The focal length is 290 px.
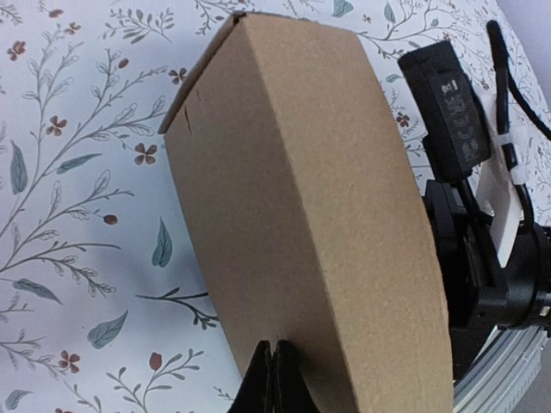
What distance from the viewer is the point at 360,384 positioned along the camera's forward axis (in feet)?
0.251

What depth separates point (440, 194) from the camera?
5.75 inches

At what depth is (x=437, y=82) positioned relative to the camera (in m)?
0.087

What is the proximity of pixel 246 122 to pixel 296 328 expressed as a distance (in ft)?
0.231

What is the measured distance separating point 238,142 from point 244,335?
3.33 inches

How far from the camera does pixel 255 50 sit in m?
0.082

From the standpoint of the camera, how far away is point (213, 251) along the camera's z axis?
131mm

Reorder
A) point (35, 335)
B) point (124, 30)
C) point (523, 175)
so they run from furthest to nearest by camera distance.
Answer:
point (124, 30) → point (35, 335) → point (523, 175)

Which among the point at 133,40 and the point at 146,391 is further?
the point at 133,40

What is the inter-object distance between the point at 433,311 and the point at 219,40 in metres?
0.126

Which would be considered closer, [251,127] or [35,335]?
[251,127]

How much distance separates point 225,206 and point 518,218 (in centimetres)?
12.1

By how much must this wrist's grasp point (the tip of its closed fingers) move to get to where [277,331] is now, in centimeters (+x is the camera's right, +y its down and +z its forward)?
(0.2, -0.5, 0.9)

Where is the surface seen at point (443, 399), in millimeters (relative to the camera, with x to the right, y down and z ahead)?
(70, 81, 87)

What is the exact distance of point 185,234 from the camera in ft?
0.517

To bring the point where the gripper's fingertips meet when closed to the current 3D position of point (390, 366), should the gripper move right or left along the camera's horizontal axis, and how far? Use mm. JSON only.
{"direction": "right", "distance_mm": 37}

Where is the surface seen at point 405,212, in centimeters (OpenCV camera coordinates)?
(4.8, 0.4, 9.8)

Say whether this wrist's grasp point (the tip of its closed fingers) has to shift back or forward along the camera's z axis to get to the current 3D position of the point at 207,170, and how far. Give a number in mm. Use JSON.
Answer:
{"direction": "forward", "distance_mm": 25}

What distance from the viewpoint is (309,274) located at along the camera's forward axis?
0.282ft

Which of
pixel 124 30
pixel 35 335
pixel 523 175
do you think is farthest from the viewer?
pixel 124 30

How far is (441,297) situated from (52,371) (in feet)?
0.681

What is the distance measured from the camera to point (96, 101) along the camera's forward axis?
150mm

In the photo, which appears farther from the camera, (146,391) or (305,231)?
(146,391)

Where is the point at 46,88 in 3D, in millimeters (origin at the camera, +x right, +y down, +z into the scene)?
(-145, -73, 139)

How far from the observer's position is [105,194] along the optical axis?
0.146 meters

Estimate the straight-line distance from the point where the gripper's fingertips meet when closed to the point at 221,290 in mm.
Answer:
49

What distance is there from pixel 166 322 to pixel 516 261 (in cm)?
18.5
